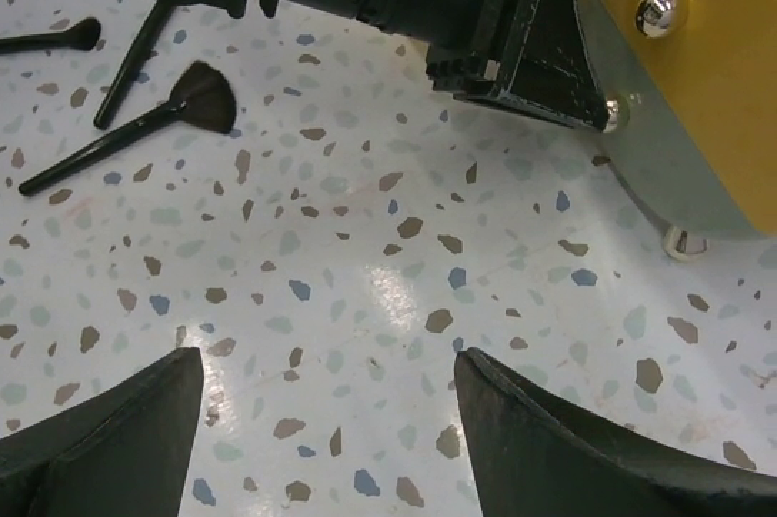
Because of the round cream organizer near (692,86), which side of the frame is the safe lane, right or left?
Left
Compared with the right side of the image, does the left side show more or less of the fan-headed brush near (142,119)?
More
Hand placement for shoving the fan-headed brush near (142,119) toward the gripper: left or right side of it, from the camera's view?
Left
